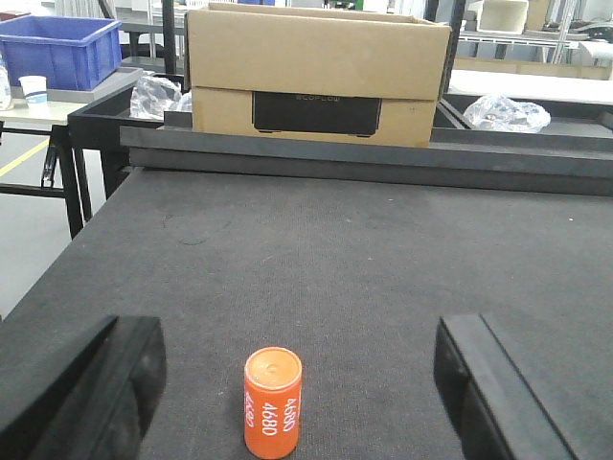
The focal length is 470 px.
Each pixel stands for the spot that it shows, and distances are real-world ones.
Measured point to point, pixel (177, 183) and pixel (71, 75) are 72.7 cm apart.
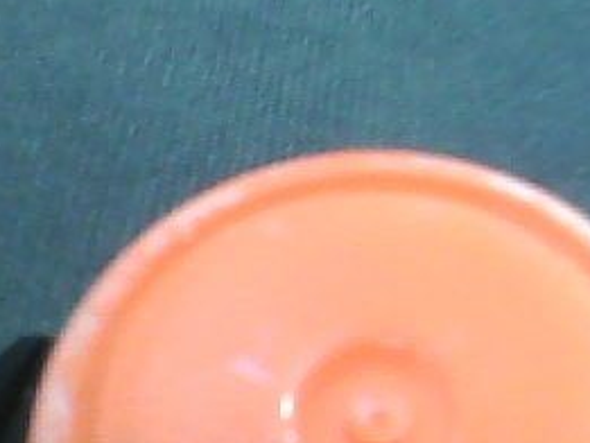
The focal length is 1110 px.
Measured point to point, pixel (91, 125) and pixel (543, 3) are 9.8 cm apart.
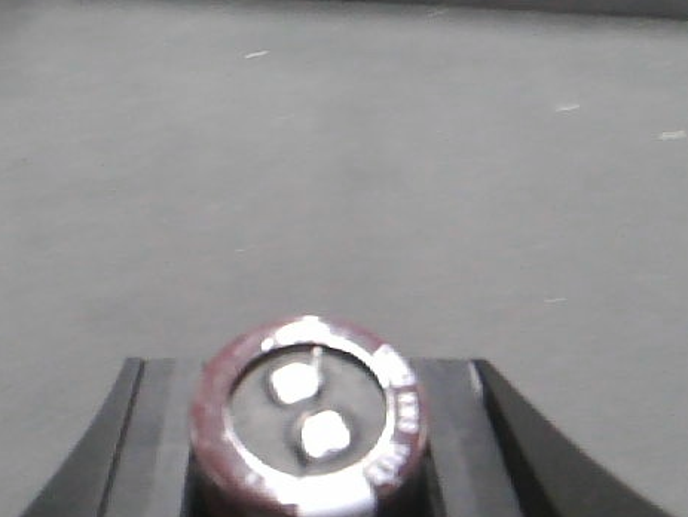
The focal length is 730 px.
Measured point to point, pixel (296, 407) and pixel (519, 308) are 47.4 cm apart.
